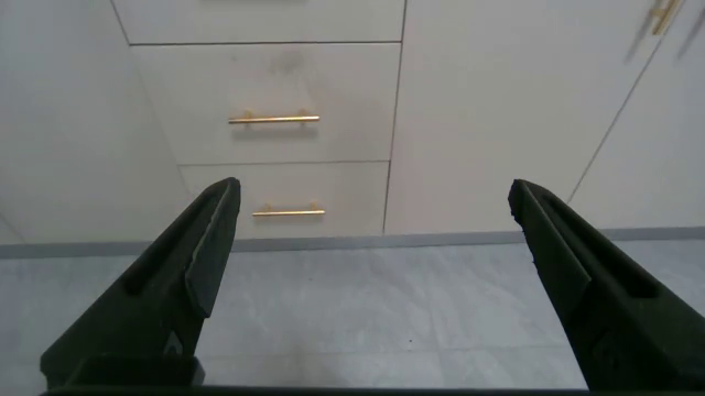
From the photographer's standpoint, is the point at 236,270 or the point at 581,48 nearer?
the point at 581,48

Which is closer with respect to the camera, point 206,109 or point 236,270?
point 206,109

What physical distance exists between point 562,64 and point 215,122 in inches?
21.75

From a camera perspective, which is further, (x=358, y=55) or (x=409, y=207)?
(x=409, y=207)

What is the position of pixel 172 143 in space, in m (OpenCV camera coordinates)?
(-0.304, -0.089, 0.607)

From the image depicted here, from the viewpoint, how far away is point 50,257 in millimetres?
850

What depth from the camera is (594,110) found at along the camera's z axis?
2.043 ft

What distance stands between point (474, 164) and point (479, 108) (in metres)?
0.129

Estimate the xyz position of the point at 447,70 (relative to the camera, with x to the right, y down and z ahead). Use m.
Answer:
(0.145, -0.190, 0.545)

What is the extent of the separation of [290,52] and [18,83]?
1.312ft

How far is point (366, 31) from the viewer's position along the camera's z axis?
49.4cm

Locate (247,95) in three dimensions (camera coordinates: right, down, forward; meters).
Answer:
(-0.160, -0.154, 0.549)

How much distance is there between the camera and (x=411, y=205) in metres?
0.766

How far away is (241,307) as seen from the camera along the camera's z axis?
0.754 metres

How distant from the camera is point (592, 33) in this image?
20.53 inches

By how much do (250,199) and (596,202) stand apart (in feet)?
2.486

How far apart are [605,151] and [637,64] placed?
0.184 meters

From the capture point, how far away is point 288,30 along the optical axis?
485 mm

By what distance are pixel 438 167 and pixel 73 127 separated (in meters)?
0.629

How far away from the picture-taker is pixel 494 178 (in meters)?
0.725

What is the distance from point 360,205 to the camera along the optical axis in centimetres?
75.2
